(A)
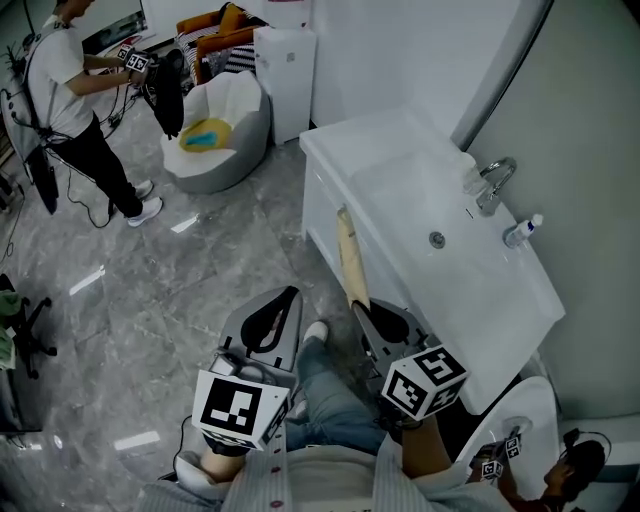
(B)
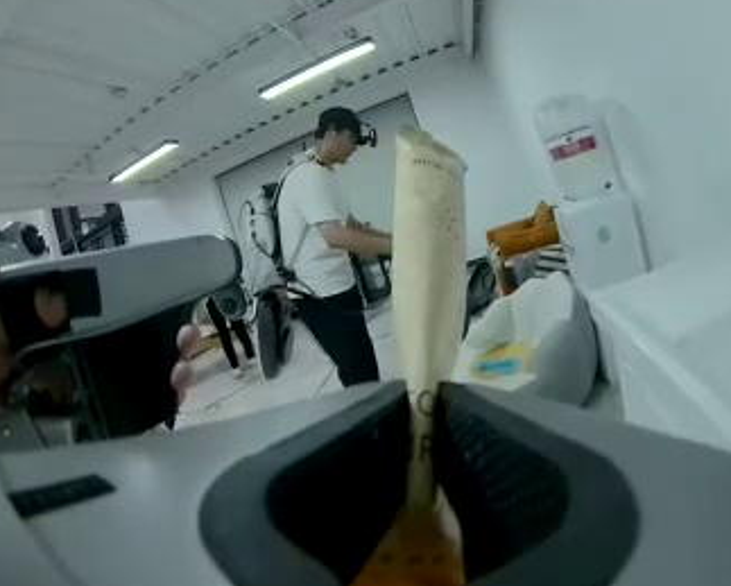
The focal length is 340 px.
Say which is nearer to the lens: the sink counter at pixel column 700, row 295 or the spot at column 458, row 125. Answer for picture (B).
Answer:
the sink counter at pixel column 700, row 295
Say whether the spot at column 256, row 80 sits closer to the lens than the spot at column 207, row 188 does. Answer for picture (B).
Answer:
yep
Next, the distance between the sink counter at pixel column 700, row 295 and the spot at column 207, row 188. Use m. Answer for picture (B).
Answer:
5.18 m
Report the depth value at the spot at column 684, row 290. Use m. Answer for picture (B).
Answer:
0.43 m
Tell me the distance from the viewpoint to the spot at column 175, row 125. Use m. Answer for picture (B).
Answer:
3.45 m
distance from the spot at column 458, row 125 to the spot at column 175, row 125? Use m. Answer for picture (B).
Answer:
3.39 m
